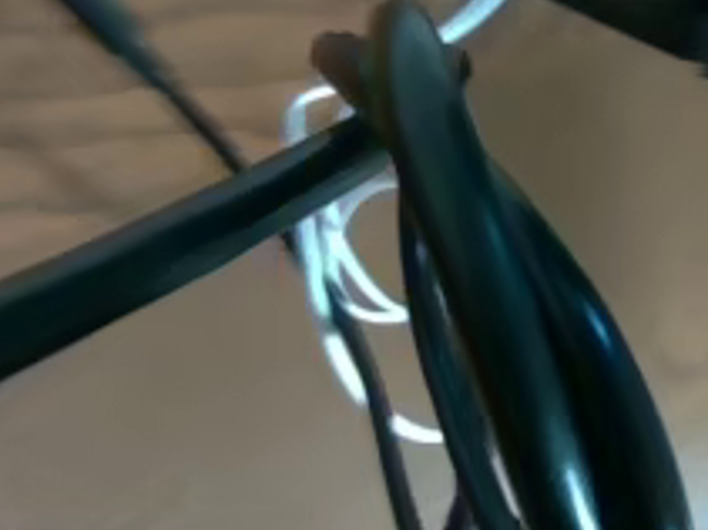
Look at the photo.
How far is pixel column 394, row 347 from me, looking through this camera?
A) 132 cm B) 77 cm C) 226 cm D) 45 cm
D
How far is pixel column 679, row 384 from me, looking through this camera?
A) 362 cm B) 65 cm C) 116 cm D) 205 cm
B
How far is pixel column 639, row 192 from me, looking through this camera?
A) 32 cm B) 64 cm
B
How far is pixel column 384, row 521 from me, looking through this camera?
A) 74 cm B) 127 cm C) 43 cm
C
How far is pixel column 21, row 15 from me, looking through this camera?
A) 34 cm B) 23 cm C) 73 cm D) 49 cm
A
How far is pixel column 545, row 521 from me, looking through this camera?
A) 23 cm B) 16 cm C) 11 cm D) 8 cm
D
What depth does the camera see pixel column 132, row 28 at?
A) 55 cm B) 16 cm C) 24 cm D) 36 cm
D
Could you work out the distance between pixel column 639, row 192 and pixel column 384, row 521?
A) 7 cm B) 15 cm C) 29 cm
C
